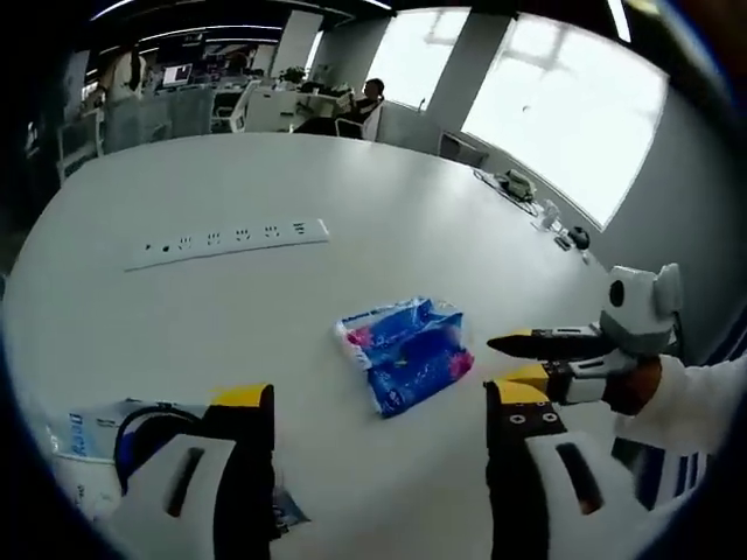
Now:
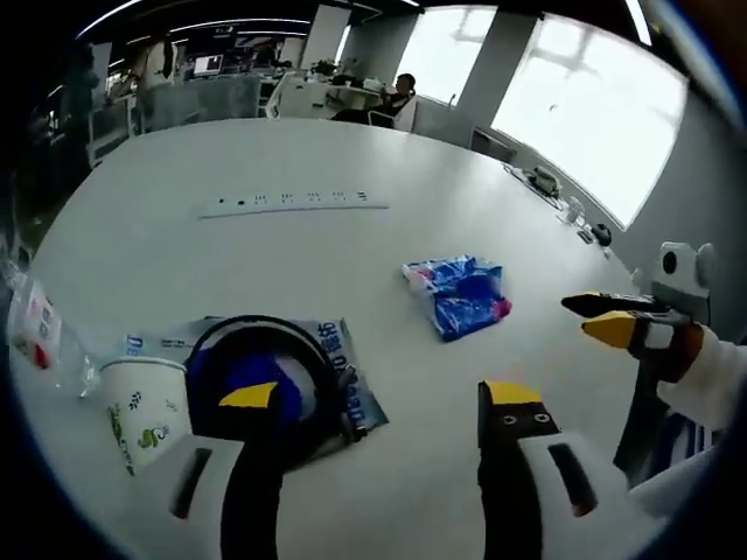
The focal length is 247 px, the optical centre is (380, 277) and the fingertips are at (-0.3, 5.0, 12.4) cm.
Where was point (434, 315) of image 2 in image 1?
[372, 390]
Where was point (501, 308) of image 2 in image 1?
[461, 364]
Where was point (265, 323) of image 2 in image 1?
[174, 414]
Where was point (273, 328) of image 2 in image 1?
[182, 420]
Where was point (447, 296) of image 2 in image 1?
[388, 365]
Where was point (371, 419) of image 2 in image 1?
[292, 517]
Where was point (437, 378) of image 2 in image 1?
[373, 464]
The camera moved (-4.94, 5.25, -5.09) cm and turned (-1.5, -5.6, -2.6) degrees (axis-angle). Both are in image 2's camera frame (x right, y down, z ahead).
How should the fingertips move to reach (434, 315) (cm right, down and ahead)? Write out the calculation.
Same point in image 1: (372, 390)
Lens distortion: too large to triangulate
Depth ≈ 25.5 cm
Right of the camera ≈ 5.8 cm
Down from the camera ≈ 4.1 cm
From the fingertips = (right, down, depth) - fingertips = (5.8, 4.1, 25.5) - (-0.3, 5.0, 12.4) = (6.1, -0.9, 13.1) cm
Would the fingertips close on that exact spot? no
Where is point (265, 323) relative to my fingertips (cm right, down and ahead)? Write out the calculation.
Same point in image 1: (174, 414)
Lens distortion: too large to triangulate
Depth ≈ 17.4 cm
Right of the camera ≈ -8.9 cm
Down from the camera ≈ 3.6 cm
From the fingertips = (right, down, depth) - fingertips = (-8.9, 3.6, 17.4) - (-0.3, 5.0, 12.4) = (-8.6, -1.4, 5.0) cm
Would the fingertips close on that exact spot? no
